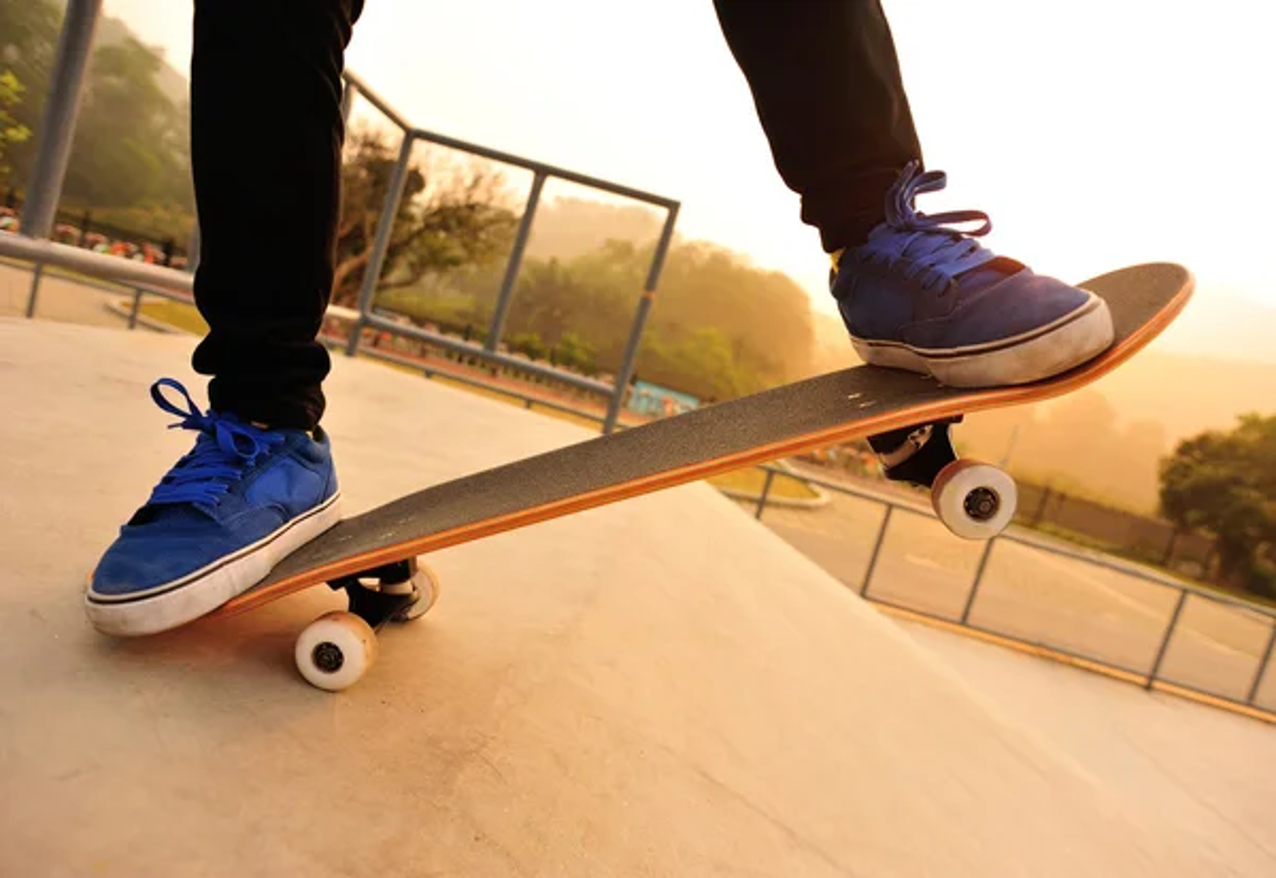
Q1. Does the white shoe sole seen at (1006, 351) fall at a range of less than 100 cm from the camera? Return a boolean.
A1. true

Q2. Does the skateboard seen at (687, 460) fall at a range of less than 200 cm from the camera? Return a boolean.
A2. true

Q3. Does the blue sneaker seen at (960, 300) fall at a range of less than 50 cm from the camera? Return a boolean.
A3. false

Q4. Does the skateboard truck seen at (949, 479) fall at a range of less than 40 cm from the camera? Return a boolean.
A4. false

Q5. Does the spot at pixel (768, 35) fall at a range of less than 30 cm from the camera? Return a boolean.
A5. false

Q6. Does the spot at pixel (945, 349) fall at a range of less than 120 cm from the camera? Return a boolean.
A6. true

